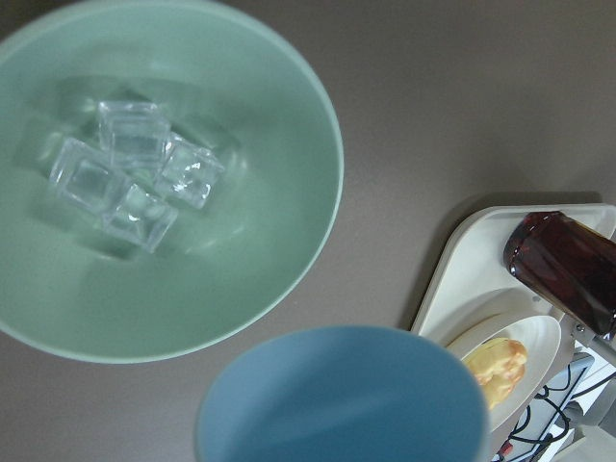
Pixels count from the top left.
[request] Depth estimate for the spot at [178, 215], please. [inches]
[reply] The spot at [178, 215] sits about 8.5 inches away.
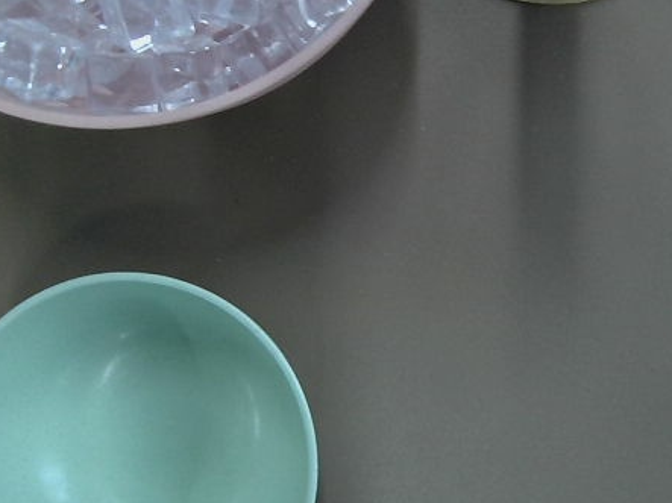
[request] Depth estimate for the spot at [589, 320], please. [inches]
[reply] The spot at [589, 320] sits about 11.8 inches away.
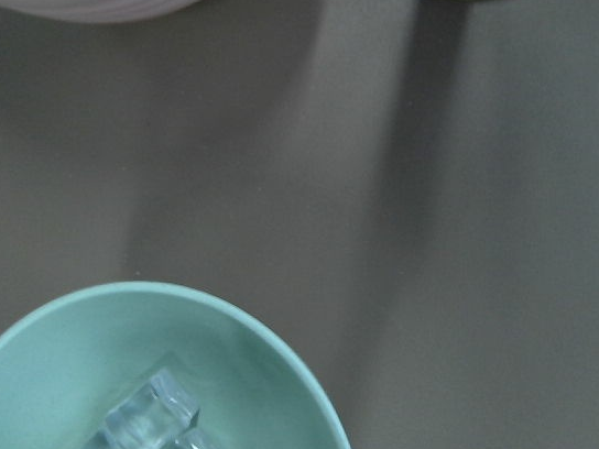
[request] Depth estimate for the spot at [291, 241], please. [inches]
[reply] The spot at [291, 241] sits about 10.0 inches away.
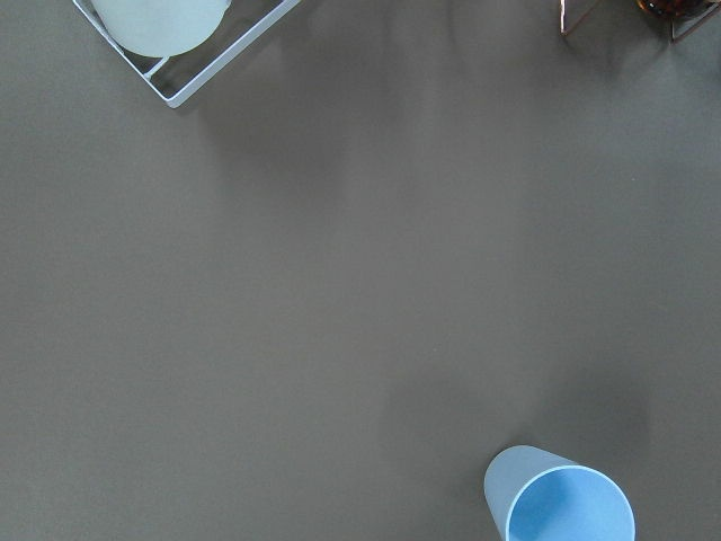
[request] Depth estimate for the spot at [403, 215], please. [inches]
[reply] The spot at [403, 215] sits about 15.4 inches away.
